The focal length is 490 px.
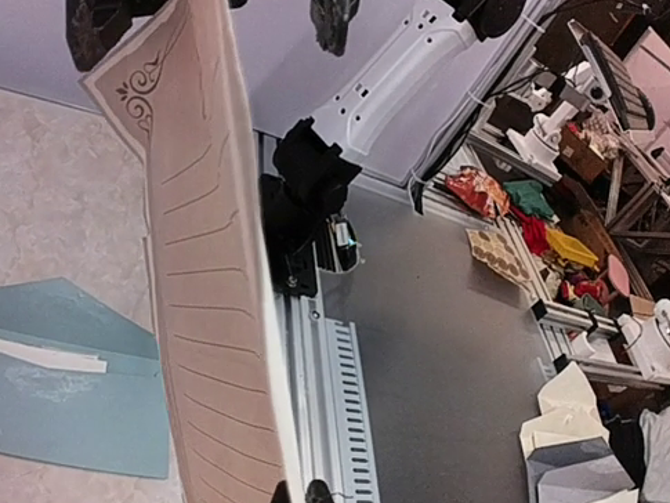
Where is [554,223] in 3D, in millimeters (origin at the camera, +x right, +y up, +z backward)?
(1428, 184, -2958)

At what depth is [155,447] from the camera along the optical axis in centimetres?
35.6

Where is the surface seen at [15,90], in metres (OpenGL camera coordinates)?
(-0.436, 0.226, -0.548)

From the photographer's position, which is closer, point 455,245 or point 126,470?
point 126,470

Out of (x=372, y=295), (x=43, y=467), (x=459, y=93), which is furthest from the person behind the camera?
(x=459, y=93)

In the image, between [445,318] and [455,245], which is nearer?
[445,318]

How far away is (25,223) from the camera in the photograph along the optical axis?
0.428 metres

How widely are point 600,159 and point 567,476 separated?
112.26 inches

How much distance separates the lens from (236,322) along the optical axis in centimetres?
9.9

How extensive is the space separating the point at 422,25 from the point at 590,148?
9.348 ft

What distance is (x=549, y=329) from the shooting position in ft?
2.578

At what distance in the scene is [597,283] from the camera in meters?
2.504

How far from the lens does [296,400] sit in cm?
45.8

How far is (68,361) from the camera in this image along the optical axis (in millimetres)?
363

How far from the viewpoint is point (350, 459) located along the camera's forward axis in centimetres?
43.9

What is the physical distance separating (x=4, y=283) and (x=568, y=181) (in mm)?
3675

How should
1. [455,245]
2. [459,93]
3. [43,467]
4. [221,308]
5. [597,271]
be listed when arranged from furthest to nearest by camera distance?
[597,271] → [455,245] → [459,93] → [43,467] → [221,308]

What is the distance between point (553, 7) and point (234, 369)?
72.4 cm

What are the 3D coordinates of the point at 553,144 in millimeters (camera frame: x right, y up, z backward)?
(624, 302, -1277)

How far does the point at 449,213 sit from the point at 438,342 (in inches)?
12.71

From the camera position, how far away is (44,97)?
62.8cm

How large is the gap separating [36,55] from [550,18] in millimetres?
757

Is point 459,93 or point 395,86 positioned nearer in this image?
point 395,86
